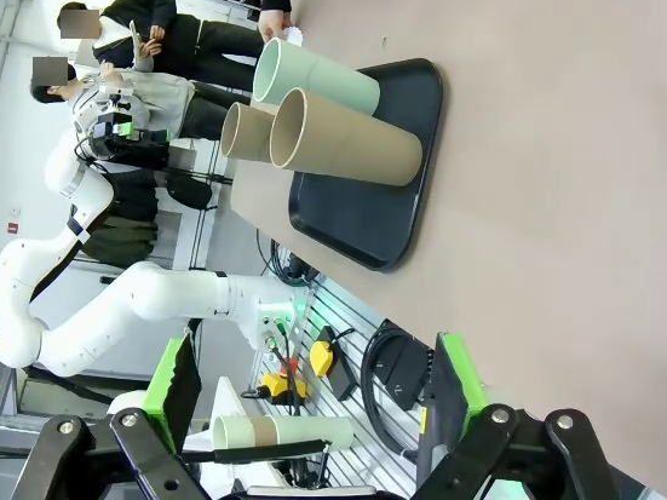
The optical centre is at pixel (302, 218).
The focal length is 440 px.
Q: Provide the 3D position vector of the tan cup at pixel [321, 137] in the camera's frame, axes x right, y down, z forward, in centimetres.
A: 1.8, -8.5, 42.1
